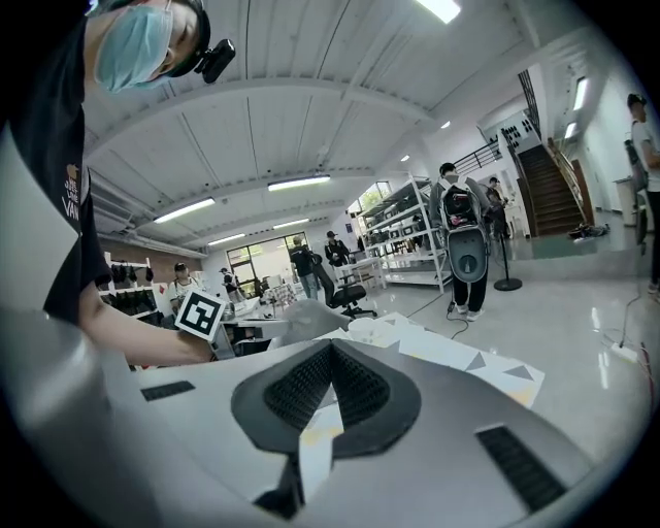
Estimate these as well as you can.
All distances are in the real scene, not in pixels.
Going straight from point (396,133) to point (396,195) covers 1.22 m.
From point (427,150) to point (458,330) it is 2.82 m.
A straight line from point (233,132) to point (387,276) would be 4.12 m long.
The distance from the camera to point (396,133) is 2.31 m.
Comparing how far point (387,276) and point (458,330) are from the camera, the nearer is point (458,330).
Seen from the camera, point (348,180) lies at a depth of 3.92 m.
